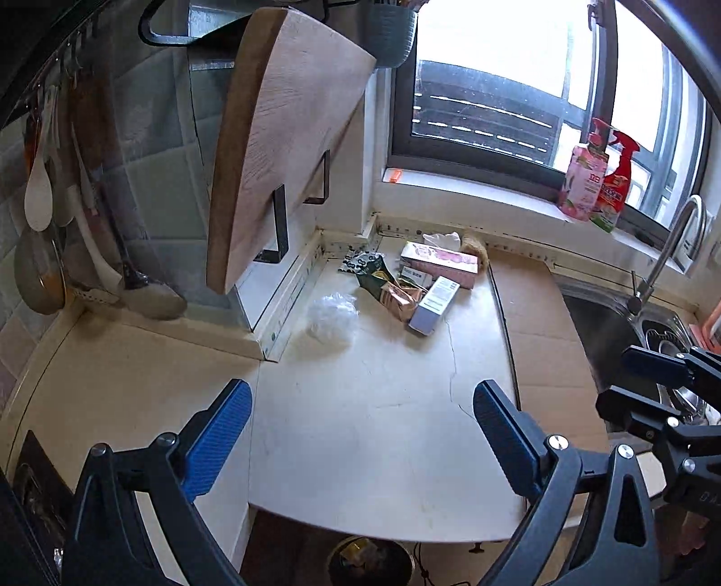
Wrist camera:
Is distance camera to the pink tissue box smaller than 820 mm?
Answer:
yes
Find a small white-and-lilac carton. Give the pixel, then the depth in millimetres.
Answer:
(434, 305), 358 mm
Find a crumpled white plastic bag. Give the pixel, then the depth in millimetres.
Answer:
(332, 316), 339 mm
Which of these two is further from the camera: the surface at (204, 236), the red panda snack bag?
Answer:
I can't find the red panda snack bag in this picture.
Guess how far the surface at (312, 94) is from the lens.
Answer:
approx. 168 mm
